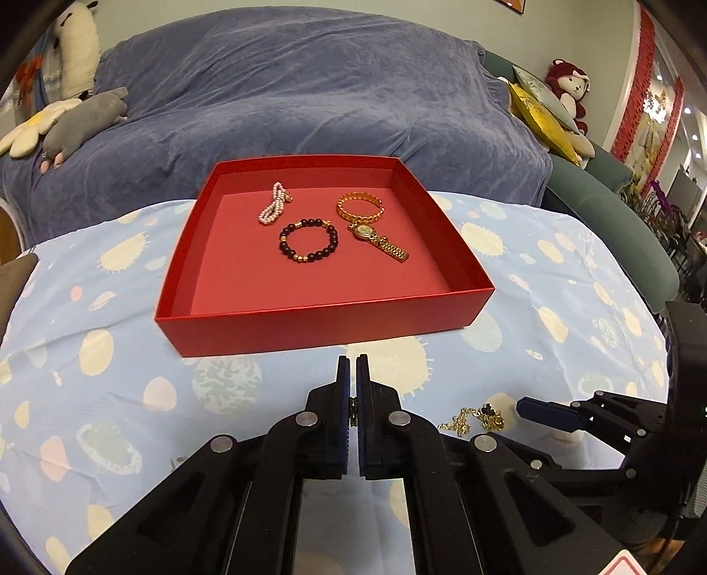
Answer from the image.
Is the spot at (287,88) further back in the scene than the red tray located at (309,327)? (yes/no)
Yes.
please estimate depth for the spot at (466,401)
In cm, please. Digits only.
18.3
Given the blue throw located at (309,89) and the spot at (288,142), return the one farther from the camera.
blue throw located at (309,89)
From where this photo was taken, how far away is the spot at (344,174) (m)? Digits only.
0.336
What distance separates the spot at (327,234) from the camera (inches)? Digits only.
11.1
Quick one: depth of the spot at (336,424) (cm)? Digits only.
8.0
